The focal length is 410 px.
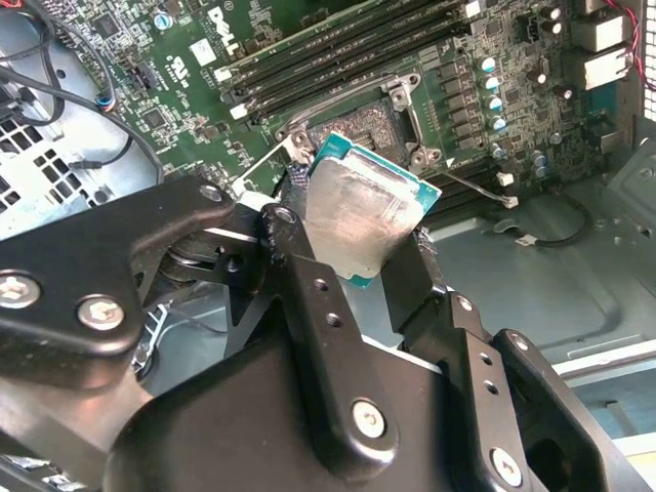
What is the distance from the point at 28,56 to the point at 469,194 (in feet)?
1.01

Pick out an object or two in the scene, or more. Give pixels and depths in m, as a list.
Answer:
- cpu (359, 210): 0.144 m

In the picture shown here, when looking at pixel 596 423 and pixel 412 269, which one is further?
pixel 412 269

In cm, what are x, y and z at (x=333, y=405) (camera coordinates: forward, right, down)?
(6.1, 0.1, 2.4)

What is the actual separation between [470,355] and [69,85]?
30.7 centimetres

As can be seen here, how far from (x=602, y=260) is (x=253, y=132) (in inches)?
9.33

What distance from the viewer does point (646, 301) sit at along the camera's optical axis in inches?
8.30

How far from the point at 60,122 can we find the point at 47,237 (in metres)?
0.28

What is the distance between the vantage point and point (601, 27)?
0.717 feet

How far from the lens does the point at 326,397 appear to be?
6.3cm

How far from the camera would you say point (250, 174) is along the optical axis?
0.979 ft

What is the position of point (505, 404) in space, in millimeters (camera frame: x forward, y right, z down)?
(83, 37, 33)

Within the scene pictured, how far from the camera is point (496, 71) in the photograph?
0.26 meters

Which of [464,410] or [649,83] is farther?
[649,83]

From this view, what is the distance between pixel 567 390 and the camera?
0.10 m

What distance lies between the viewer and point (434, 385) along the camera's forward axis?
87 millimetres

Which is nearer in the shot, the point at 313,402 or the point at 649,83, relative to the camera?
the point at 313,402

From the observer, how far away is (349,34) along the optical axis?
9.58 inches
